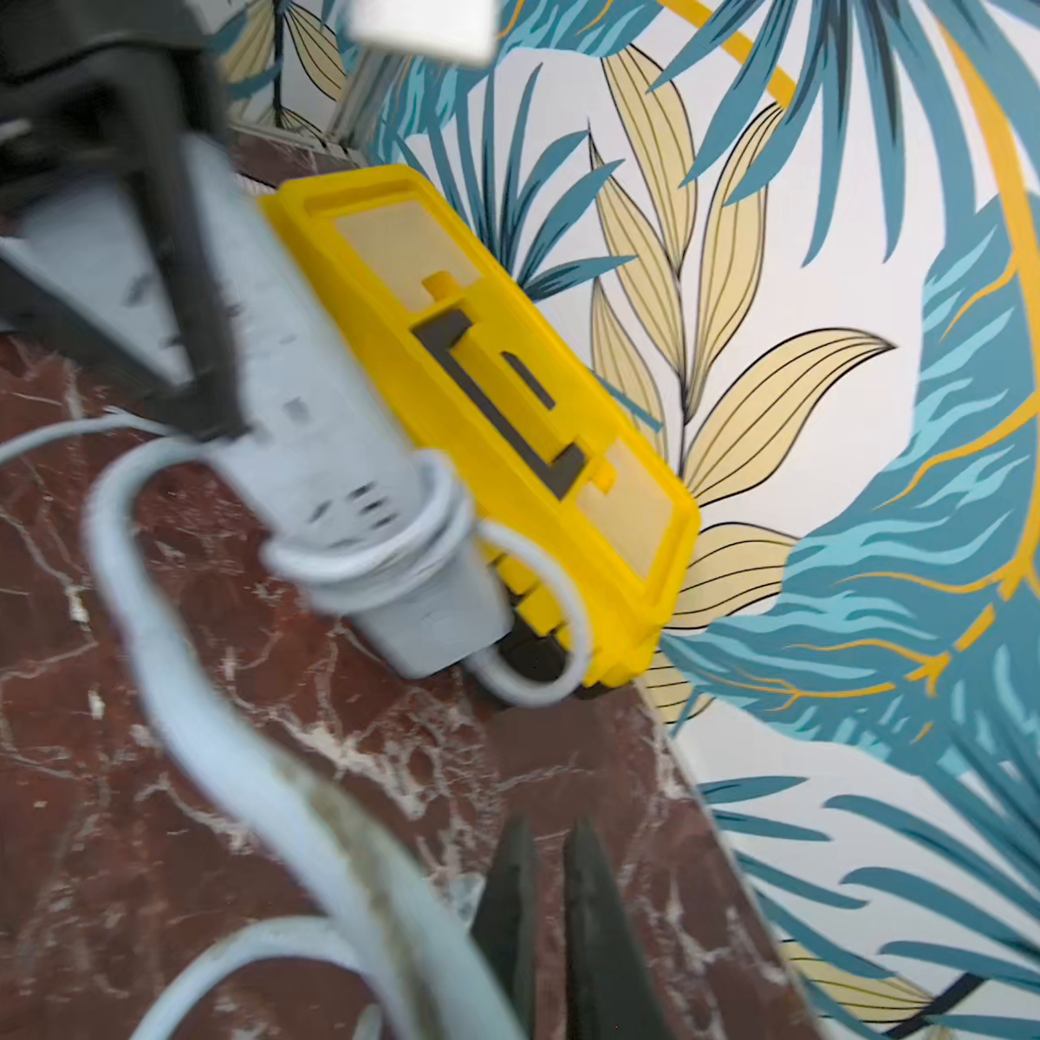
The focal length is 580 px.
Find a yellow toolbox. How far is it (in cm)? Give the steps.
Location: (528, 449)
Endpoints: (341, 172), (663, 624)
Apparent size = √((663 - 341)² + (624 - 172)²) = 555 px
Real size ≈ 33.3 cm
Distance from the camera = focal length · real size / apparent size = 580 · 33.3 / 555 = 34.8 cm
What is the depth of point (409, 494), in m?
0.180
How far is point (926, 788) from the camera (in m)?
0.494
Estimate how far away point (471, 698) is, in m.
0.467
